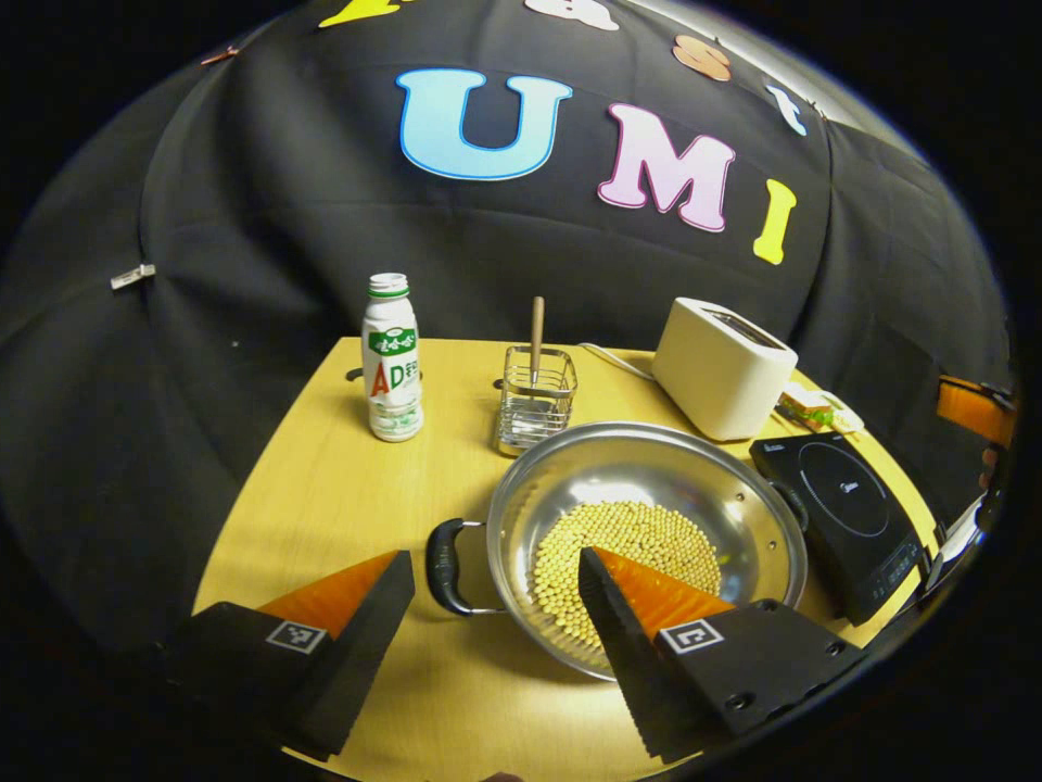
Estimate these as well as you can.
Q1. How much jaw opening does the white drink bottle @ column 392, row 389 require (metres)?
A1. 0.054

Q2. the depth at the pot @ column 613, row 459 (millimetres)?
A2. 325

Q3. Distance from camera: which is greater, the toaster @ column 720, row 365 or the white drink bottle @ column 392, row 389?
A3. toaster

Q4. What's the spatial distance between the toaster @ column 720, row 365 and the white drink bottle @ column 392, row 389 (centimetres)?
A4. 42.1

